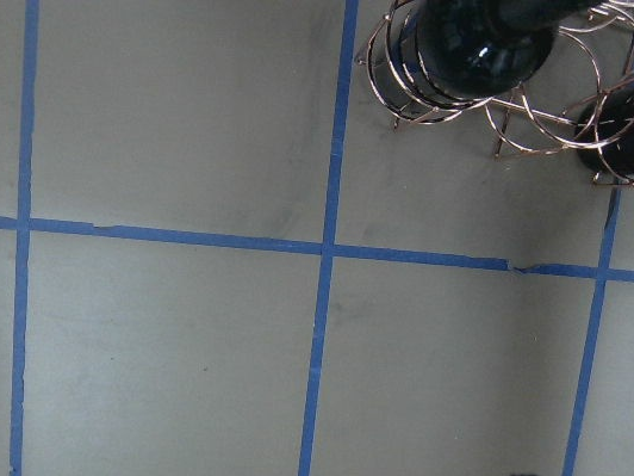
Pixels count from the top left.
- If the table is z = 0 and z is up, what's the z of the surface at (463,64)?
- ~16cm
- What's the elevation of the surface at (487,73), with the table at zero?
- ~16cm
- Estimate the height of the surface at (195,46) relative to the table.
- ~0cm
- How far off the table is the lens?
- ~45cm
